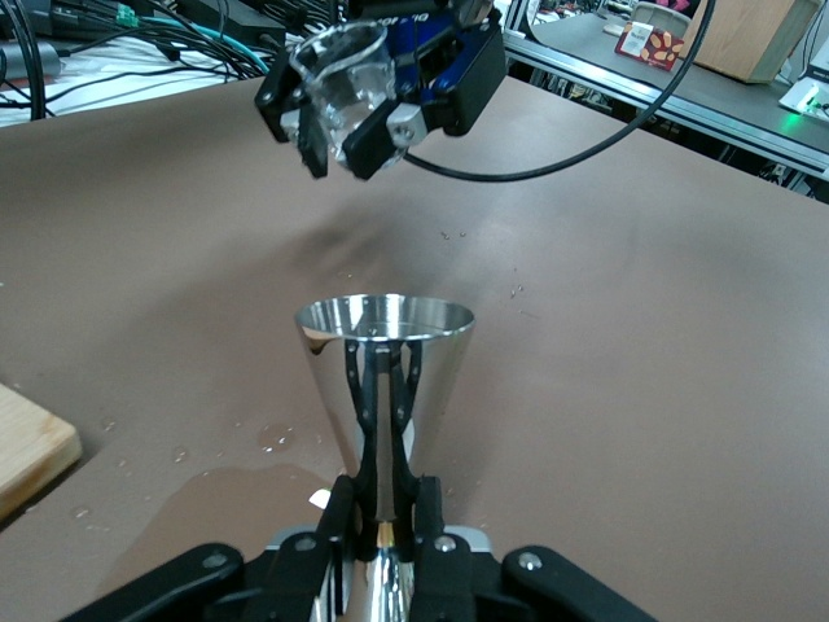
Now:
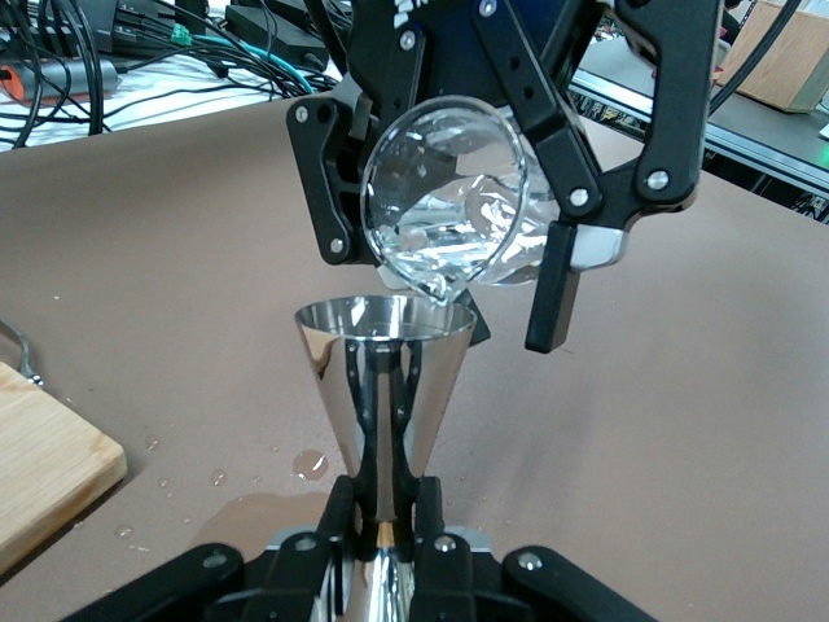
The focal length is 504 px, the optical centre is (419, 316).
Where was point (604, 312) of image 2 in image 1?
[571, 278]
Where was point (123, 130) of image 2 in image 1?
[68, 114]
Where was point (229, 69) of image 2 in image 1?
[181, 51]
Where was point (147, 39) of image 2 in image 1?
[89, 21]
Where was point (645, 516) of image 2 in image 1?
[616, 469]
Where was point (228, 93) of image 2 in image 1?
[181, 76]
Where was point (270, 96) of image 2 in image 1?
[225, 78]
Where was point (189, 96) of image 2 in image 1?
[139, 79]
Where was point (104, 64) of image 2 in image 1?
[43, 47]
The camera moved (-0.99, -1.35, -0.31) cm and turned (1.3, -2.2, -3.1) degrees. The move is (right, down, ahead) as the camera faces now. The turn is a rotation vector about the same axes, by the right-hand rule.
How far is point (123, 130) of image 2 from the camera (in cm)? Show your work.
In image 1: (68, 114)
Lens distortion: small
Without the rotation = (68, 114) rotated by (-1.3, 2.2, 3.1) degrees = (110, 114)
Parallax in y = 114 - 130 = -16 px
Pixels from centre = 114 - 316 = -202 px
Depth = (focal length * move down - pixels from centre * move ahead) / parallax = (504 * (-1.35) - (-202) * (-0.31)) / (-16) = (-680.4 - 62.62) / (-16) = -743.02 / (-16) = 46.4 cm
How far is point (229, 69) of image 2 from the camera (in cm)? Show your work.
In image 1: (181, 51)
Lens distortion: small
Without the rotation = (181, 51) rotated by (-1.3, 2.2, 3.1) degrees = (221, 58)
Parallax in y = 58 - 69 = -11 px
Pixels from centre = 58 - 316 = -258 px
Depth = (focal length * move down - pixels from centre * move ahead) / parallax = (504 * (-1.35) - (-258) * (-0.31)) / (-11) = (-680.4 - 79.98) / (-11) = -760.38 / (-11) = 69.1 cm
